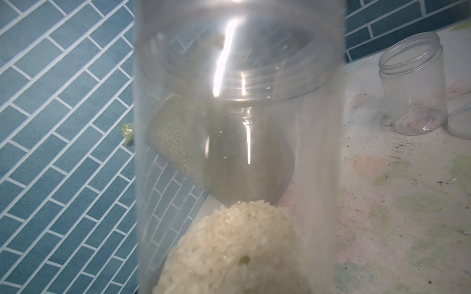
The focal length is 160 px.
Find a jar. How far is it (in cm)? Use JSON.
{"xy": [411, 62], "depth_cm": 19.9}
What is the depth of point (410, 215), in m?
0.200
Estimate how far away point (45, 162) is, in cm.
38.3
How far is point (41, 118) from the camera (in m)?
0.375
